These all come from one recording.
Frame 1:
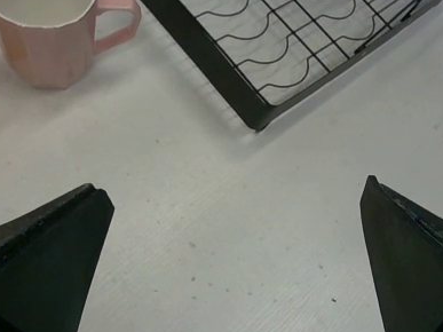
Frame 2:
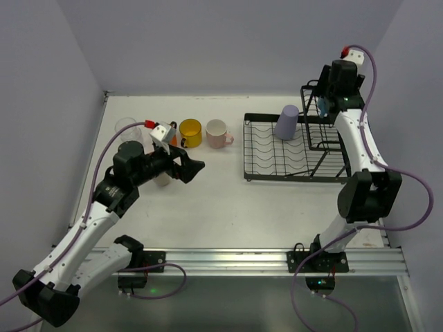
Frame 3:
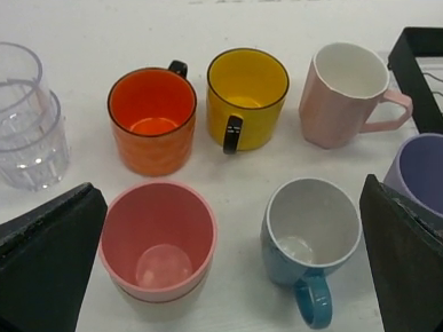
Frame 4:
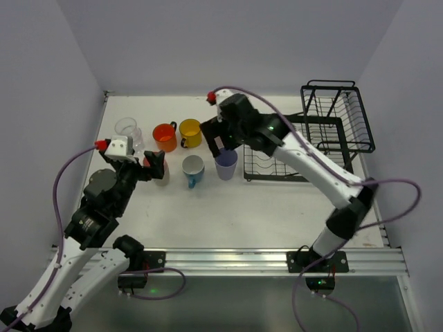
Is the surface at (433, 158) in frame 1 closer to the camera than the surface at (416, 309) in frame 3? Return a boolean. false
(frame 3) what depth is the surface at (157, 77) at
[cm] 46.7
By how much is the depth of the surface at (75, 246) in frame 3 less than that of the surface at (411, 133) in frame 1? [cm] 38.7
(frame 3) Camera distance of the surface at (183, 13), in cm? 63.8
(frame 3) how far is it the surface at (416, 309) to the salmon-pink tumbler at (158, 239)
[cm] 30.6
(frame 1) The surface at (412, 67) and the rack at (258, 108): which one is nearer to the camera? rack at (258, 108)
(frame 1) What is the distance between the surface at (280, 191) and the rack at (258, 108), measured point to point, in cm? 9.0
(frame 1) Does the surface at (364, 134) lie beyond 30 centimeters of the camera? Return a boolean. true
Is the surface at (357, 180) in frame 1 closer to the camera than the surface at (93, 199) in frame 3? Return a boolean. false
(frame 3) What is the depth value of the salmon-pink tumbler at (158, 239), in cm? 39.0
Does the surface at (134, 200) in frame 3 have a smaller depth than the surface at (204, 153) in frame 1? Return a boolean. true
